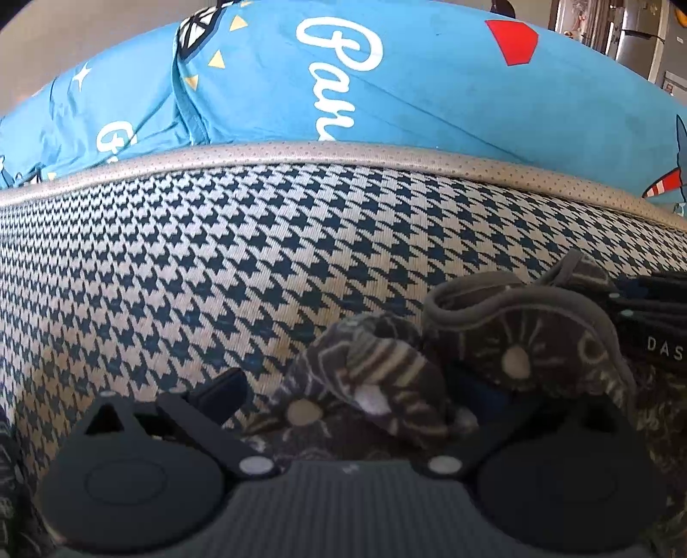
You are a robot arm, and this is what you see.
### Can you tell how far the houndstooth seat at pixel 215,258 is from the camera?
0.207 metres

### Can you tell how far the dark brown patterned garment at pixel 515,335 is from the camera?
0.097 metres

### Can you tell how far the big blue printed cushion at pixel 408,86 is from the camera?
0.247 metres

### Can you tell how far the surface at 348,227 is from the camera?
0.220 metres

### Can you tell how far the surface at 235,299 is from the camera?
0.188 metres

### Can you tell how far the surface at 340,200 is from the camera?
0.238 metres

